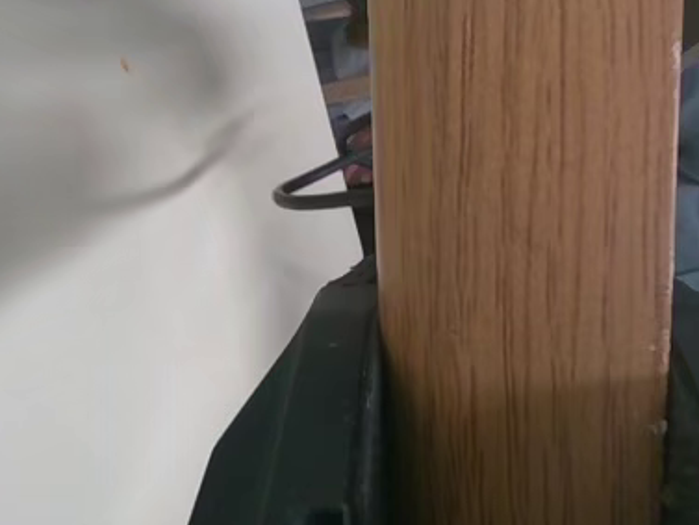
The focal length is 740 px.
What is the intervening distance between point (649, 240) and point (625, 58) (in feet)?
0.055

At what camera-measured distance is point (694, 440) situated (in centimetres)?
6.1

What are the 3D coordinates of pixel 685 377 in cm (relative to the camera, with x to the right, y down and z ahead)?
(3.1, 1.1, 6.5)

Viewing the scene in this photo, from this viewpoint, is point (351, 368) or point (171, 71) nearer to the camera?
point (351, 368)

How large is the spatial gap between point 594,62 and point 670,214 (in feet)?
0.053

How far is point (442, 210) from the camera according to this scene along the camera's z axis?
6.7 cm

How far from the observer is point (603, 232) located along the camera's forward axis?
0.065 metres

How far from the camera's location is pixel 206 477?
6.3 centimetres

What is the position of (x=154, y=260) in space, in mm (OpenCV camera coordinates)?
(-72, -1, 283)

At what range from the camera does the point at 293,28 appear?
0.563 meters

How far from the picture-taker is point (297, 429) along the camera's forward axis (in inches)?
2.52

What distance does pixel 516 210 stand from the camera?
0.066 meters

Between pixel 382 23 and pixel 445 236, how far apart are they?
2.2 cm

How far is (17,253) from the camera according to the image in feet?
0.682

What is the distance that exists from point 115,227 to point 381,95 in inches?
8.14

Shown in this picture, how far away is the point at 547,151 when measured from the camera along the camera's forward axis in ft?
0.212

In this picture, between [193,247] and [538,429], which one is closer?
[538,429]

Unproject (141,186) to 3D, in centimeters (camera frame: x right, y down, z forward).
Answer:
(-7.7, -2.9, 28.4)

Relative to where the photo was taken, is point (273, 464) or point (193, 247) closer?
point (273, 464)

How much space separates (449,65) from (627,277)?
0.025 metres
